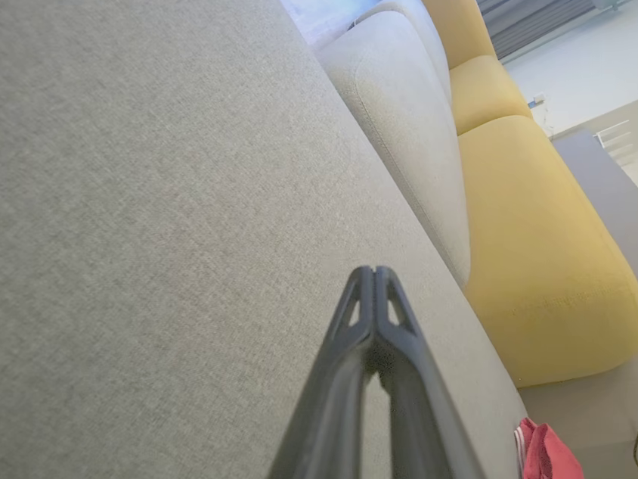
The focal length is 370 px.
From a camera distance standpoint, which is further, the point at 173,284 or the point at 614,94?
the point at 614,94

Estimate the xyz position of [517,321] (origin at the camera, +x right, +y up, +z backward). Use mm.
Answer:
(442, -183, -769)

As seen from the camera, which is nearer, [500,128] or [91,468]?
[91,468]

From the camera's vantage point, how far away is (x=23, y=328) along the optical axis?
130 millimetres

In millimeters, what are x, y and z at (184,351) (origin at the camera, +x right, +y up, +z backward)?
(-57, -48, -167)

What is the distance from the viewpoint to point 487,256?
915 millimetres

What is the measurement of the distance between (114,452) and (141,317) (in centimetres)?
4.9

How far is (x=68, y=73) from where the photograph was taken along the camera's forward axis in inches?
6.59

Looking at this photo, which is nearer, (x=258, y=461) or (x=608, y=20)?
(x=258, y=461)

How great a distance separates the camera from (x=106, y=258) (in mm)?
155

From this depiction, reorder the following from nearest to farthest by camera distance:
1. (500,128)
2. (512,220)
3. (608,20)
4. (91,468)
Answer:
(91,468), (512,220), (500,128), (608,20)

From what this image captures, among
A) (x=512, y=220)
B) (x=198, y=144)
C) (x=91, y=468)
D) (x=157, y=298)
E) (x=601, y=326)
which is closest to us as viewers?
(x=91, y=468)

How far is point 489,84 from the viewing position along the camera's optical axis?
1.89 m

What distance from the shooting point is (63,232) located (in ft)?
0.48

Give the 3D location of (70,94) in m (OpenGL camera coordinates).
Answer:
(-0.102, 0.060, -0.165)

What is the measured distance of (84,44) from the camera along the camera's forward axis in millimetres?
179

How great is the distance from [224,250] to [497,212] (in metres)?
1.02

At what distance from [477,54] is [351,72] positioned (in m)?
2.35

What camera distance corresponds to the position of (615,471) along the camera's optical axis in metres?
0.75

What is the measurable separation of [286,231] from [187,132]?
78 millimetres

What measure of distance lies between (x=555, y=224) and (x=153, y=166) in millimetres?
959

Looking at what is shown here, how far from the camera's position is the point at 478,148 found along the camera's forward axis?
142.1 cm
